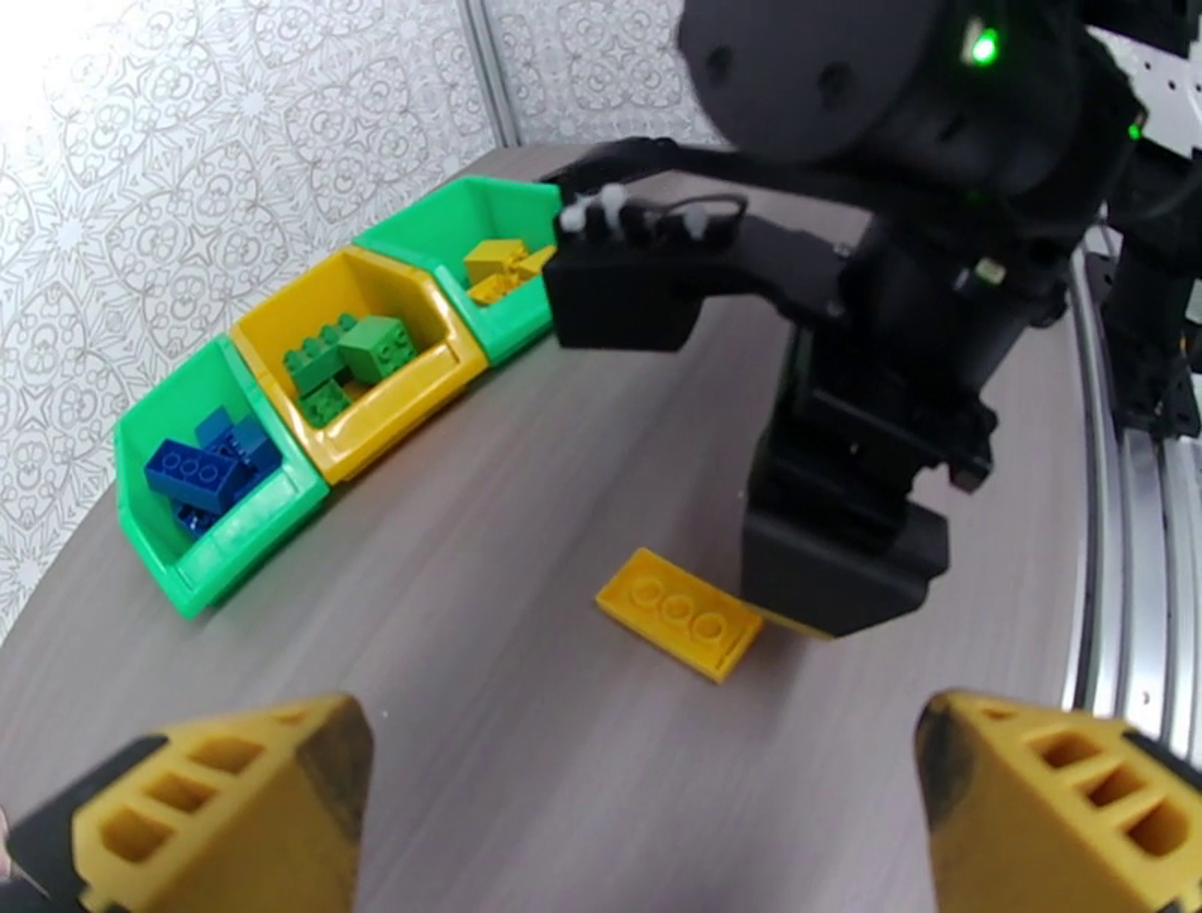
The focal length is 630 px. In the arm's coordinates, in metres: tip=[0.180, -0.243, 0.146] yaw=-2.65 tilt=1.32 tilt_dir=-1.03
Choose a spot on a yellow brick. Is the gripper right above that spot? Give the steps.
Yellow brick: pixel (685, 616)
Where the gripper would land: (707, 859)
Gap right in the picture: about -0.001 m
Gap up in the picture: about 0.102 m
Picture right, in the arm's axes = (cos(yaw), sin(yaw)) = (cos(-2.65), sin(-2.65)) = (-0.882, -0.472)
Picture up, in the arm's axes = (-sin(yaw), cos(yaw)) = (0.472, -0.882)
Move = gap right * picture right + gap up * picture up = -0.001 * (-0.882, -0.472) + 0.102 * (0.472, -0.882) = (0.049, -0.089) m
New position = tip + move = (0.180, -0.243) + (0.049, -0.089) = (0.229, -0.332) m
Length of the move = sqrt(0.049^2 + (-0.089)^2) = 0.102 m
Lined up (within 0.02 m)? 0.102 >= 0.02, so no
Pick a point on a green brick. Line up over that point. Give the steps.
Green brick: pixel (377, 347)
Where the gripper would land: (707, 859)
Gap right in the picture: about -0.174 m
Gap up in the picture: about 0.278 m
Picture right, in the arm's axes = (cos(yaw), sin(yaw)) = (cos(-2.65), sin(-2.65)) = (-0.882, -0.472)
Picture up, in the arm's axes = (-sin(yaw), cos(yaw)) = (0.472, -0.882)
Move = gap right * picture right + gap up * picture up = -0.174 * (-0.882, -0.472) + 0.278 * (0.472, -0.882) = (0.285, -0.163) m
New position = tip + move = (0.180, -0.243) + (0.285, -0.163) = (0.465, -0.406) m
Length of the move = sqrt(0.285^2 + (-0.163)^2) = 0.328 m
Lined up to begin with (within 0.02 m)? 0.328 >= 0.02, so no
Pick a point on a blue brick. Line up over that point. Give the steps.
Blue brick: pixel (202, 479)
Where the gripper would land: (707, 859)
Gap right in the picture: about -0.280 m
Gap up in the picture: about 0.182 m
Picture right, in the arm's axes = (cos(yaw), sin(yaw)) = (cos(-2.65), sin(-2.65)) = (-0.882, -0.472)
Picture up, in the arm's axes = (-sin(yaw), cos(yaw)) = (0.472, -0.882)
Move = gap right * picture right + gap up * picture up = -0.280 * (-0.882, -0.472) + 0.182 * (0.472, -0.882) = (0.333, -0.028) m
New position = tip + move = (0.180, -0.243) + (0.333, -0.028) = (0.513, -0.271) m
Length of the move = sqrt(0.333^2 + (-0.028)^2) = 0.334 m
Lined up to begin with (within 0.02 m)? 0.334 >= 0.02, so no
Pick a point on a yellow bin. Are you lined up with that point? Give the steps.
Yellow bin: pixel (361, 283)
Where the gripper would land: (707, 859)
Gap right in the picture: about -0.219 m
Gap up in the picture: about 0.368 m
Picture right, in the arm's axes = (cos(yaw), sin(yaw)) = (cos(-2.65), sin(-2.65)) = (-0.882, -0.472)
Picture up, in the arm's axes = (-sin(yaw), cos(yaw)) = (0.472, -0.882)
Move = gap right * picture right + gap up * picture up = -0.219 * (-0.882, -0.472) + 0.368 * (0.472, -0.882) = (0.367, -0.221) m
New position = tip + move = (0.180, -0.243) + (0.367, -0.221) = (0.547, -0.464) m
Length of the move = sqrt(0.367^2 + (-0.221)^2) = 0.428 m
Lined up (within 0.02 m)? 0.428 >= 0.02, so no
